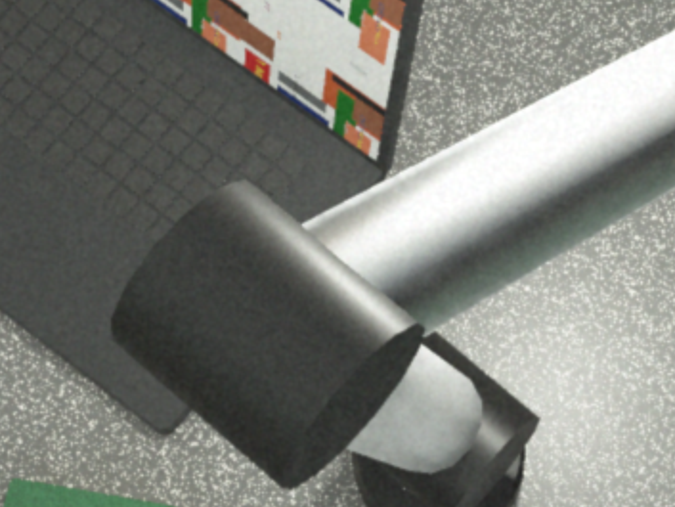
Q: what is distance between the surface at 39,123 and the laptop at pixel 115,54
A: They're about 0.07 meters apart.
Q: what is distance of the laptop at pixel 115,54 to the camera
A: 1.45 meters, roughly.
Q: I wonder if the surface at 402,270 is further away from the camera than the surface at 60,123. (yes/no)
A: No.
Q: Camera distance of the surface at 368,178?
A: Close to 1.41 meters.
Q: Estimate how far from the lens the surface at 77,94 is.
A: It's roughly 1.44 meters from the lens.
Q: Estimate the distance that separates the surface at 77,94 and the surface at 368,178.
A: Approximately 0.22 meters.
